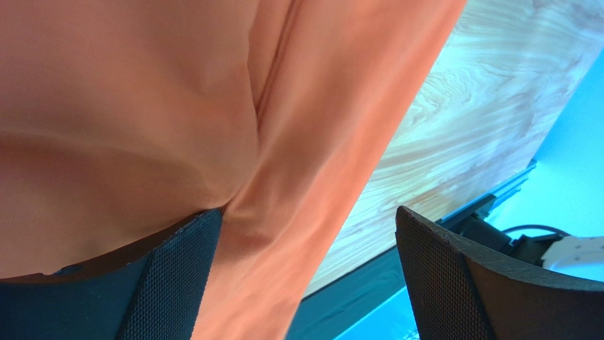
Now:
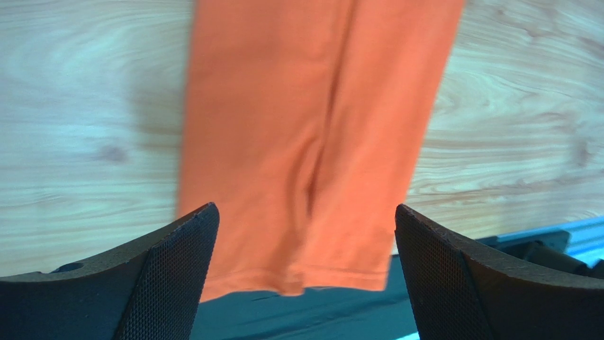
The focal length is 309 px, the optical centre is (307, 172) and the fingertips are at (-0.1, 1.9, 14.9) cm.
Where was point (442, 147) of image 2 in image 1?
[413, 159]
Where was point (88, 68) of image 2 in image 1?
out of view
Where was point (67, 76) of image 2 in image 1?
out of view
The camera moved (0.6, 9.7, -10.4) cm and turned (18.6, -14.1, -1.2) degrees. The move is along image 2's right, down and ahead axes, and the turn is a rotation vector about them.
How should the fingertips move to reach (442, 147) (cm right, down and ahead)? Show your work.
Same point in image 1: (413, 159)
Lens distortion: small
Corrected for the turn = (413, 159) rotated by (-18.6, 14.1, 1.2) degrees = (515, 271)
Disparity in y = 271 − 147 = 124 px
Pixels from centre = 271 − 172 = 99 px
Depth = (focal length × move down − pixels from centre × move ahead) ÷ disparity = (309 × 9.7 − 99 × (-10.4)) ÷ 124 = (2997.3 − (-1029.6)) ÷ 124 = 4026.9 ÷ 124 = 32.5 cm
Right of the camera ≈ 14.4 cm
Down from the camera ≈ -2.7 cm
Offset = (right, down, depth) − fingertips = (14.4, -2.7, 32.5) − (-0.1, 1.9, 14.9) = (14.5, -4.6, 17.6) cm
Between the fingers? no
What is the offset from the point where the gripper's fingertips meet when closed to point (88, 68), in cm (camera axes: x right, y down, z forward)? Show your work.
Same point in image 1: out of view, so can't triangulate
Estimated depth ≈ 18.2 cm
Right of the camera ≈ -13.1 cm
Down from the camera ≈ -6.3 cm
Offset = (right, down, depth) − fingertips = (-13.1, -6.3, 18.2) − (-0.1, 1.9, 14.9) = (-13.0, -8.2, 3.3) cm
Between the fingers? no
